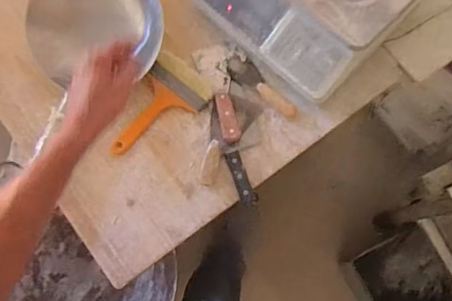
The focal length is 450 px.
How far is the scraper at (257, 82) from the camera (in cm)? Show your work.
Opposite edges: (227, 62), (297, 109)
True size ≈ 15.8 cm
Size in pixels = √((297 − 227)² + (109 − 62)²) = 84 px
Depth = focal length × true size / size in pixels = 450 × 15.8 / 84 = 84.6 cm
